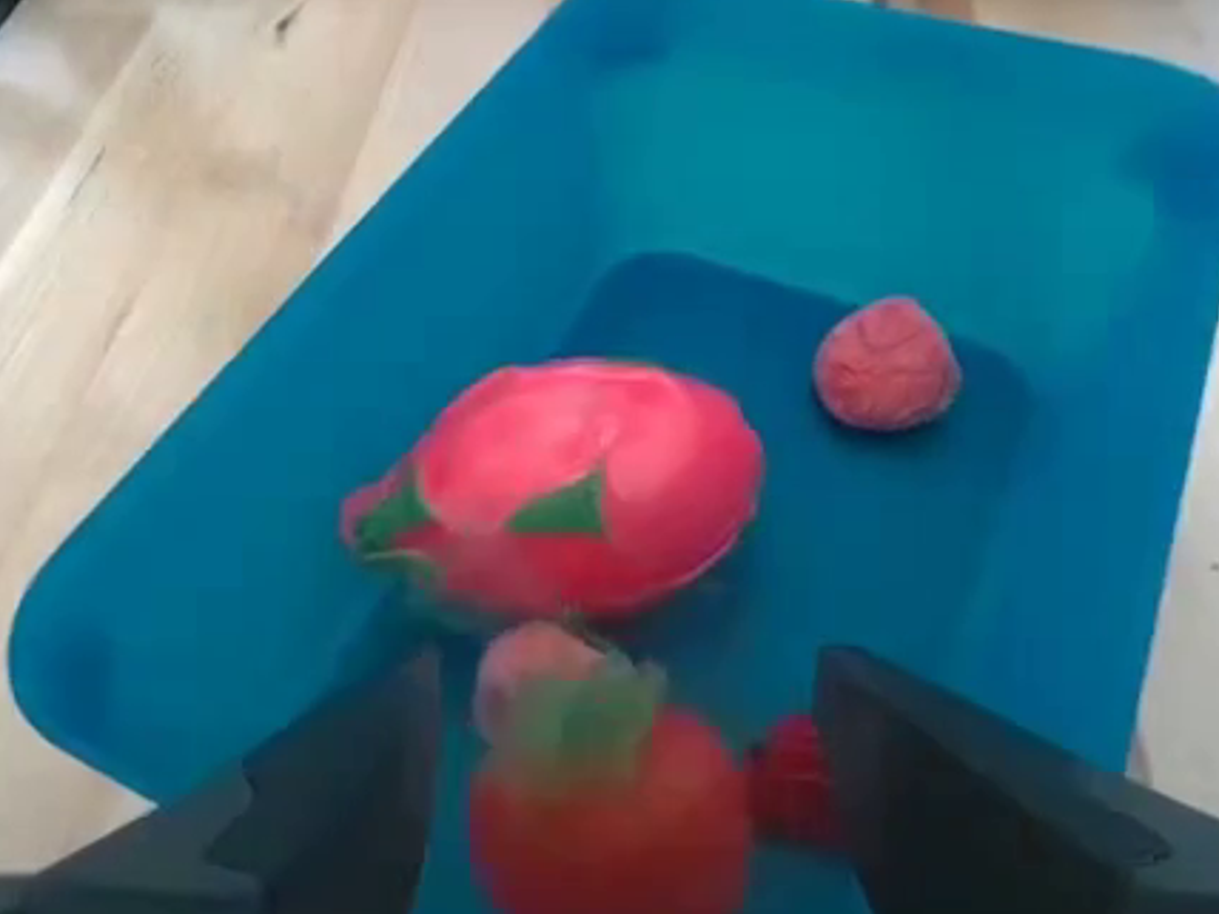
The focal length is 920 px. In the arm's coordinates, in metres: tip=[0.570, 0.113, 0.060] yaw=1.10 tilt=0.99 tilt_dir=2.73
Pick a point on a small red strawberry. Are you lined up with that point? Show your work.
Small red strawberry: pixel (784, 770)
Spot straight below the gripper: (643, 731)
Gap right in the picture ≈ 0.024 m
Gap up in the picture ≈ 0.006 m (measured in the arm's xy plane; from this camera angle, the point appears below the landing spot)
Picture right, in the arm's axes = (cos(yaw), sin(yaw)) = (cos(1.10), sin(1.10)) = (0.454, 0.891)
Picture up, in the arm's axes = (-sin(yaw), cos(yaw)) = (-0.891, 0.454)
Move = gap right * picture right + gap up * picture up = 0.024 * (0.454, 0.891) + 0.006 * (-0.891, 0.454) = (0.006, 0.024) m
Target = tip + move = (0.570, 0.113) + (0.006, 0.024) = (0.576, 0.137) m
Length of the move = sqrt(0.006^2 + 0.024^2) = 0.025 m
Lined up (within 0.02 m)? 0.025 >= 0.02, so no
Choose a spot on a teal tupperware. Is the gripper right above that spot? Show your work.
Teal tupperware: pixel (727, 166)
Spot straight below the gripper: (643, 731)
Gap right in the picture ≈ 0.028 m
Gap up in the picture ≈ 0.146 m
Picture right, in the arm's axes = (cos(yaw), sin(yaw)) = (cos(1.10), sin(1.10)) = (0.454, 0.891)
Picture up, in the arm's axes = (-sin(yaw), cos(yaw)) = (-0.891, 0.454)
Move = gap right * picture right + gap up * picture up = 0.028 * (0.454, 0.891) + 0.146 * (-0.891, 0.454) = (-0.117, 0.091) m
Target = tip + move = (0.570, 0.113) + (-0.117, 0.091) = (0.453, 0.204) m
Length of the move = sqrt((-0.117)^2 + 0.091^2) = 0.148 m
Lined up (within 0.02 m)? 0.148 >= 0.02, so no
